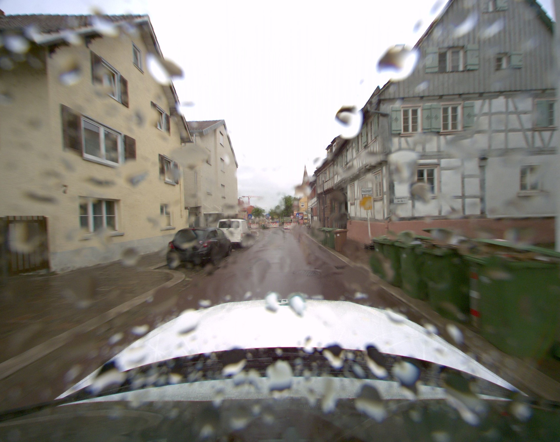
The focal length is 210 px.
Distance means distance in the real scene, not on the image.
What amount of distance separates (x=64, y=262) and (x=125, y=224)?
2828 millimetres

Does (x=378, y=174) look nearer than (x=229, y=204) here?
Yes

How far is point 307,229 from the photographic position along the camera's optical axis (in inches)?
1287

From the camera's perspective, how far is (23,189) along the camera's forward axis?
6457mm

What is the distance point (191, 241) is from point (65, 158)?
4.76 m

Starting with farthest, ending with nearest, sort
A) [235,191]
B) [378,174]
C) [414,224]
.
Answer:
[235,191] > [378,174] > [414,224]

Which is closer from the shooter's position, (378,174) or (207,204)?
(378,174)

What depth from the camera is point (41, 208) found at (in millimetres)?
6468

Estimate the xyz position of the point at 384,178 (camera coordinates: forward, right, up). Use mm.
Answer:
(9930, 4751, 1937)

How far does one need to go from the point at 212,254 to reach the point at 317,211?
21.0 metres

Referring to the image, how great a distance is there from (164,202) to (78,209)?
16.9ft

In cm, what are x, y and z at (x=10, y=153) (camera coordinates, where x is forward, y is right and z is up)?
(642, -837, 201)

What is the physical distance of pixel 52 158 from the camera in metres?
6.48

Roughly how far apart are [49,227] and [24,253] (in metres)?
0.86

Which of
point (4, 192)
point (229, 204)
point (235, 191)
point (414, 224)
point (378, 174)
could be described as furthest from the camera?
point (235, 191)

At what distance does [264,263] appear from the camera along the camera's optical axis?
7.95 m

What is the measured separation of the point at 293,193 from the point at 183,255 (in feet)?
107

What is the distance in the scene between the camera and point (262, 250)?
466 inches

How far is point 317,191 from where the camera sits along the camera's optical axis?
1052 inches

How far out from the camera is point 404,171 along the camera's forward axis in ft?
30.5

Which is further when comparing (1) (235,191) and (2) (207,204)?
(1) (235,191)

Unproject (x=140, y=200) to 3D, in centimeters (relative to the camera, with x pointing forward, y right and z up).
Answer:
(1029, -705, 94)

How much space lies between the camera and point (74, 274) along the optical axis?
666cm
